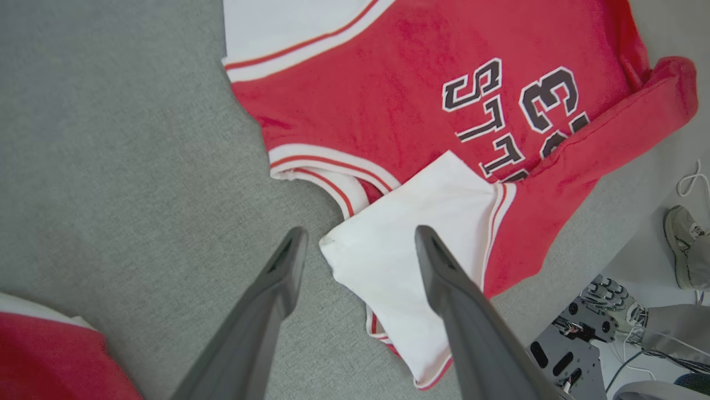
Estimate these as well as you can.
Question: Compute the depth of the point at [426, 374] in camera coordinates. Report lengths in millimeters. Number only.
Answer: 181

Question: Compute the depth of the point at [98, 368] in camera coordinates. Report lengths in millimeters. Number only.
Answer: 139

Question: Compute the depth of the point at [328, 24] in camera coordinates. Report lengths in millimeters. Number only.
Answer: 195

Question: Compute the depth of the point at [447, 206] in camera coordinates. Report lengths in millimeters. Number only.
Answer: 187

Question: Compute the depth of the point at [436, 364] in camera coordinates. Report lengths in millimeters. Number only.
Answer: 182

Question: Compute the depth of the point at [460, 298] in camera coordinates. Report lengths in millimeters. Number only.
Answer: 72

